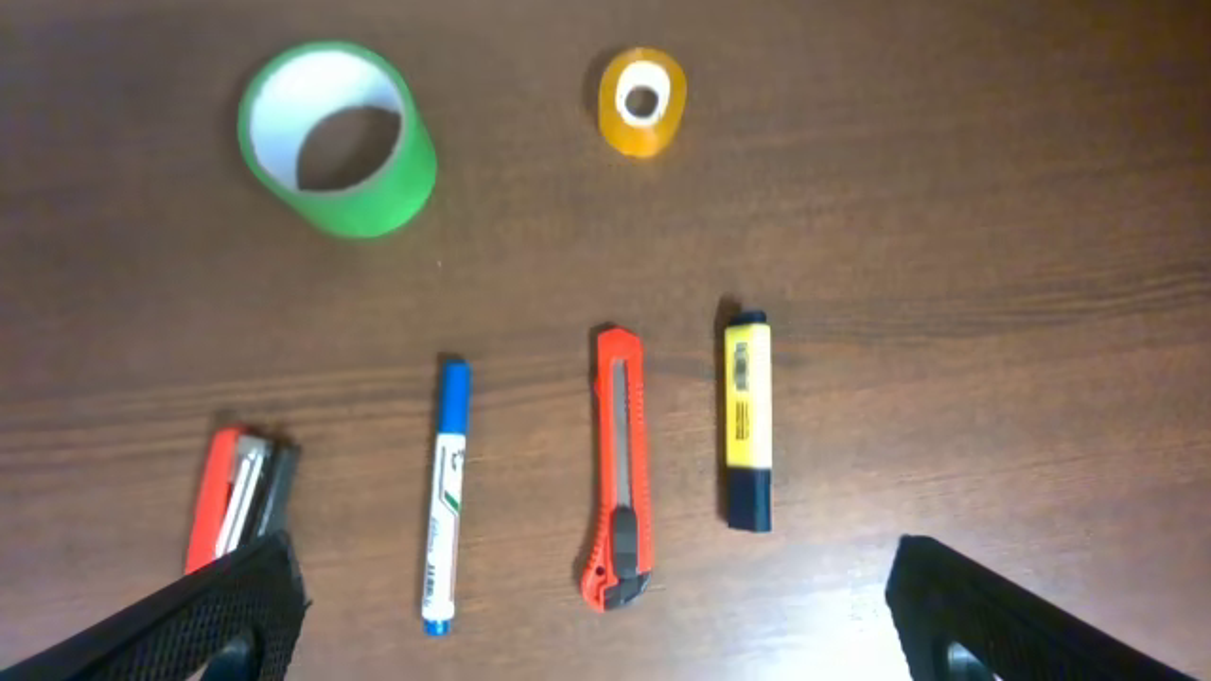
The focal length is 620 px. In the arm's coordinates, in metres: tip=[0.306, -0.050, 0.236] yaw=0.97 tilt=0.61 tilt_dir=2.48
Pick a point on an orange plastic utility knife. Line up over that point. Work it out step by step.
Orange plastic utility knife: pixel (615, 577)
Where the gripper would land: (581, 484)
Error right in the image ~ 0.019 m
Error up in the image ~ -0.047 m
Image right, in the arm's axes = (cos(yaw), sin(yaw)) = (cos(0.97), sin(0.97)) = (0.565, 0.825)
Image up, in the arm's axes = (-sin(yaw), cos(yaw)) = (-0.825, 0.565)
Move = error right * image right + error up * image up = 0.019 * (0.565, 0.825) + (-0.047) * (-0.825, 0.565) = (0.050, -0.011) m
Target = tip + move = (0.306, -0.050) + (0.050, -0.011) = (0.356, -0.061) m
Length of the move = sqrt(0.050**2 + (-0.011)**2) = 0.051 m
Already lined up (within 0.02 m)? 0.051 >= 0.02, so no
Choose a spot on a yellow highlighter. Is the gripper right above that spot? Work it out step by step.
Yellow highlighter: pixel (746, 333)
Where the gripper would land: (581, 484)
Error right in the image ~ 0.088 m
Error up in the image ~ 0.081 m
Image right, in the arm's axes = (cos(yaw), sin(yaw)) = (cos(0.97), sin(0.97)) = (0.565, 0.825)
Image up, in the arm's axes = (-sin(yaw), cos(yaw)) = (-0.825, 0.565)
Move = error right * image right + error up * image up = 0.088 * (0.565, 0.825) + 0.081 * (-0.825, 0.565) = (-0.017, 0.118) m
Target = tip + move = (0.306, -0.050) + (-0.017, 0.118) = (0.289, 0.068) m
Length of the move = sqrt((-0.017)**2 + 0.118**2) = 0.119 m
Lined up (within 0.02 m)? 0.119 >= 0.02, so no
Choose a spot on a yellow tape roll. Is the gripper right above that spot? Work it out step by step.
Yellow tape roll: pixel (640, 95)
Where the gripper would land: (581, 484)
Error right in the image ~ 0.032 m
Error up in the image ~ 0.231 m
Image right, in the arm's axes = (cos(yaw), sin(yaw)) = (cos(0.97), sin(0.97)) = (0.565, 0.825)
Image up, in the arm's axes = (-sin(yaw), cos(yaw)) = (-0.825, 0.565)
Move = error right * image right + error up * image up = 0.032 * (0.565, 0.825) + 0.231 * (-0.825, 0.565) = (-0.172, 0.157) m
Target = tip + move = (0.306, -0.050) + (-0.172, 0.157) = (0.134, 0.107) m
Length of the move = sqrt((-0.172)**2 + 0.157**2) = 0.233 m
Lined up (within 0.02 m)? 0.233 >= 0.02, so no
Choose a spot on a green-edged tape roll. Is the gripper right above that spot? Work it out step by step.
Green-edged tape roll: pixel (326, 76)
Where the gripper would land: (581, 484)
Error right in the image ~ -0.144 m
Error up in the image ~ 0.217 m
Image right, in the arm's axes = (cos(yaw), sin(yaw)) = (cos(0.97), sin(0.97)) = (0.565, 0.825)
Image up, in the arm's axes = (-sin(yaw), cos(yaw)) = (-0.825, 0.565)
Move = error right * image right + error up * image up = -0.144 * (0.565, 0.825) + 0.217 * (-0.825, 0.565) = (-0.260, 0.004) m
Target = tip + move = (0.306, -0.050) + (-0.260, 0.004) = (0.046, -0.046) m
Length of the move = sqrt((-0.260)**2 + 0.004**2) = 0.260 m
Lined up (within 0.02 m)? 0.260 >= 0.02, so no
